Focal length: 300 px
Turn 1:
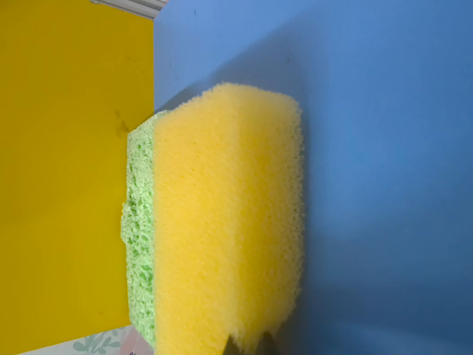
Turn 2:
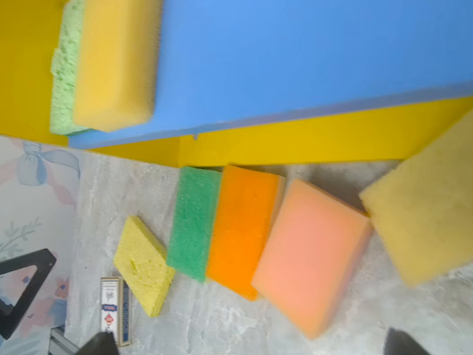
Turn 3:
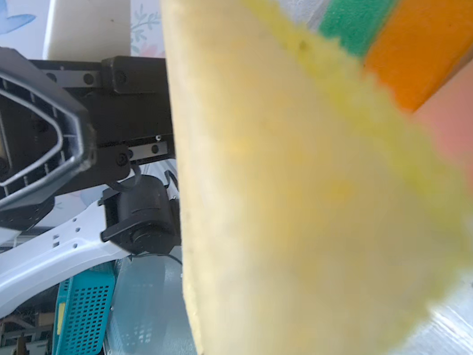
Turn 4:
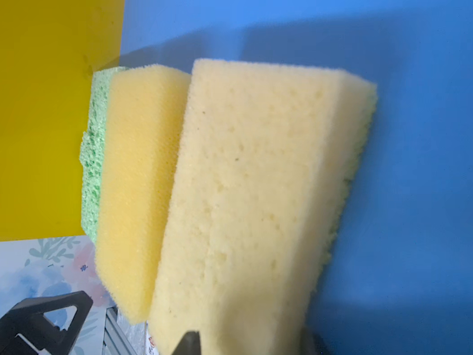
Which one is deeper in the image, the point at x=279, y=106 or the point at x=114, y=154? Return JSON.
{"answer": "point at x=114, y=154"}
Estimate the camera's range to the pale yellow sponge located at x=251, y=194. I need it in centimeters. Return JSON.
{"answer_cm": 9.0}
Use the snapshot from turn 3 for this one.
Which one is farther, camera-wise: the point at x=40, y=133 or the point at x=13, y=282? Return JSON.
{"answer": "point at x=13, y=282"}
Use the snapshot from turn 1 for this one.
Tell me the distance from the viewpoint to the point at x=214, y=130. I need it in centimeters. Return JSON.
{"answer_cm": 9.1}
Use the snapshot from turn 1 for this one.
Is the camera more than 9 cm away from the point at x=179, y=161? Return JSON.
{"answer": true}
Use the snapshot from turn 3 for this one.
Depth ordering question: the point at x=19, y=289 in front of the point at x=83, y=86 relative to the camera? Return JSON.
{"answer": false}
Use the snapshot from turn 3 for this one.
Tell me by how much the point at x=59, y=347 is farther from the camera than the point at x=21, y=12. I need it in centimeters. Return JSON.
{"answer_cm": 23.4}
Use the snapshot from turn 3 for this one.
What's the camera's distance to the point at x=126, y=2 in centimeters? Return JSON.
{"answer_cm": 18.0}
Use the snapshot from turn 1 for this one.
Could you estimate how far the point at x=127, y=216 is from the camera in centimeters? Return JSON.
{"answer_cm": 19.0}
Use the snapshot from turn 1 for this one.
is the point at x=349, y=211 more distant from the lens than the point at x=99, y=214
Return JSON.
{"answer": false}
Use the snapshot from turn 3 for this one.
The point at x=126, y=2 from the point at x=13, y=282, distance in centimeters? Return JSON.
{"answer_cm": 35.2}
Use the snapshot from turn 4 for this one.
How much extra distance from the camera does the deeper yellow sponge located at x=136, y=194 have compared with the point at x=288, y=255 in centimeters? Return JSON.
{"answer_cm": 6.5}
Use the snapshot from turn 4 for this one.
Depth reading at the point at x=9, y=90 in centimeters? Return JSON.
{"answer_cm": 21.3}
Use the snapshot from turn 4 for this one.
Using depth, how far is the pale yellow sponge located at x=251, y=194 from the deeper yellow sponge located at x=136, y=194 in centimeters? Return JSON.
{"answer_cm": 7.4}
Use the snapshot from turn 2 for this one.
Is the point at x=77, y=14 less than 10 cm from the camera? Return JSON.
{"answer": false}
